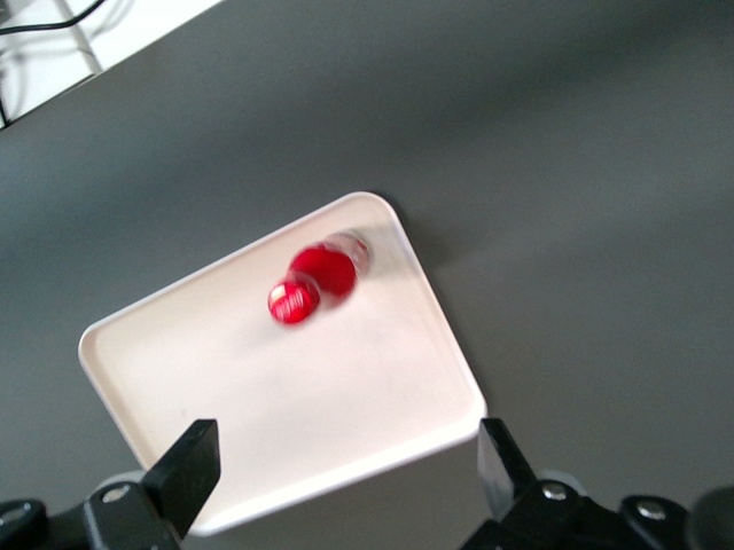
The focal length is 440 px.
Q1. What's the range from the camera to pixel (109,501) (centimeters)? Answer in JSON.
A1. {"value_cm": 9.2}

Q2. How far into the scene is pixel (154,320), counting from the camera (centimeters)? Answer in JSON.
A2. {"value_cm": 45.5}

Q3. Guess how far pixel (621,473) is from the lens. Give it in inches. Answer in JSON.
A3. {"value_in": 17.2}

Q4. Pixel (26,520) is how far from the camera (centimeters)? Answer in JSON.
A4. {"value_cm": 8.8}

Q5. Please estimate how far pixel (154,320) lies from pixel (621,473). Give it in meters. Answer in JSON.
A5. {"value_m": 0.498}

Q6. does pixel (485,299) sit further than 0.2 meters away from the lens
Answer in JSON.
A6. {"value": true}

